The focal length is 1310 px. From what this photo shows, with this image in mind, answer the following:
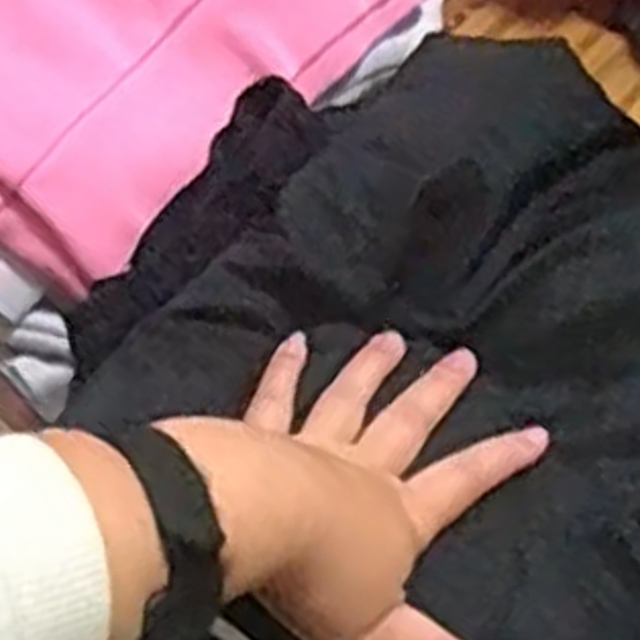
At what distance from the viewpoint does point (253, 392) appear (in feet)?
1.77

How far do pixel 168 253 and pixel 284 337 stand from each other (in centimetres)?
6.1

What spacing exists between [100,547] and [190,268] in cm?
18.0

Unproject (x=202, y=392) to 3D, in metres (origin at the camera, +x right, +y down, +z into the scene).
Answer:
(-0.047, 0.029, 0.532)

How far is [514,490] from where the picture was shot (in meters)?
0.55

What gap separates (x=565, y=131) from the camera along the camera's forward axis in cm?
59.6

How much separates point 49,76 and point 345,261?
0.15m

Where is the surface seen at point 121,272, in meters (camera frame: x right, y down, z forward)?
(-0.082, -0.020, 0.540)

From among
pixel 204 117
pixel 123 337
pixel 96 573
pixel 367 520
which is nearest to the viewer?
pixel 96 573

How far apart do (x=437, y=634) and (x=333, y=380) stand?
0.389 feet

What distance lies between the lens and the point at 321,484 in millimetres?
446

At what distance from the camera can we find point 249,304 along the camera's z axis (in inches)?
21.12

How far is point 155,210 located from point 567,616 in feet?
0.77

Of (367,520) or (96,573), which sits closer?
(96,573)

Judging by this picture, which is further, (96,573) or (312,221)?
(312,221)

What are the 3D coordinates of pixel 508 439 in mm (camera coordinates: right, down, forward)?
(77, 49, 548)

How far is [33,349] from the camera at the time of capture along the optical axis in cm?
56.6

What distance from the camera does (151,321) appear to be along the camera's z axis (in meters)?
0.52

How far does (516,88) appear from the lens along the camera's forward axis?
584 mm

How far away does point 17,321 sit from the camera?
22.14 inches

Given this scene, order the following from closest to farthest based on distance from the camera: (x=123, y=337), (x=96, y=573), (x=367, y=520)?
(x=96, y=573), (x=367, y=520), (x=123, y=337)
